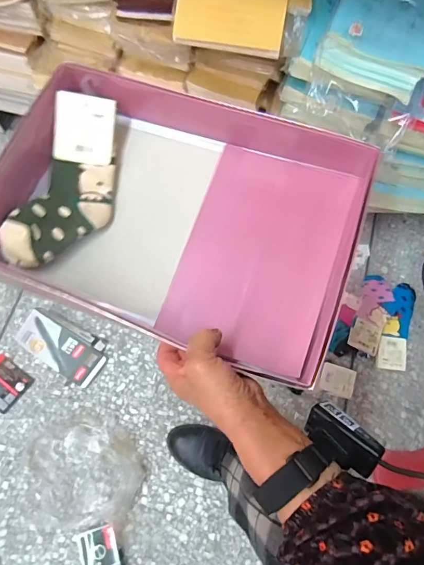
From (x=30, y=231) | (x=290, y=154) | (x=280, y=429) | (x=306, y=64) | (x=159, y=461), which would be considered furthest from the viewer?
(x=159, y=461)

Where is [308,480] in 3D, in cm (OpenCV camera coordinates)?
(7.7, 15.8, 29.5)

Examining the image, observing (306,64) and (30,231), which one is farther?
(306,64)

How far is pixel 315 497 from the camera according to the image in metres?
0.285

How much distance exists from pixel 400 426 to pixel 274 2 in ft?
2.692

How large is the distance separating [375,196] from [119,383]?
0.672m

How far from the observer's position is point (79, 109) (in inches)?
19.14

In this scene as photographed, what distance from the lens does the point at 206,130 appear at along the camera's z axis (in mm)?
491

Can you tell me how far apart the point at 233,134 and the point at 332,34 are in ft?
1.121

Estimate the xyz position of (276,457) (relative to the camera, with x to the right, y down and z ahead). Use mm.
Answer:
(54, 145, 308)

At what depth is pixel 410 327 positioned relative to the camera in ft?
2.909

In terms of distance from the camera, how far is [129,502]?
75.3 cm

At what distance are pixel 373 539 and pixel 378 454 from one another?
0.236ft

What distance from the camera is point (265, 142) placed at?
47.4 cm

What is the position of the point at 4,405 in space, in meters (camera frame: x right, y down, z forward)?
(-0.437, 0.270, 0.851)

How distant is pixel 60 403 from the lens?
2.789 ft

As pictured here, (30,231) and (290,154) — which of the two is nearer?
(30,231)

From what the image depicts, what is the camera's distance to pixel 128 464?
778 mm

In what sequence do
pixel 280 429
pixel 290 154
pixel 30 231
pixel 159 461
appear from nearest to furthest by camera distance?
pixel 280 429, pixel 30 231, pixel 290 154, pixel 159 461

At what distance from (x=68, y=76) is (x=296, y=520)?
50.5 cm

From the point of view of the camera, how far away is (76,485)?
774 mm

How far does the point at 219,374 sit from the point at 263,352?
9.6 cm
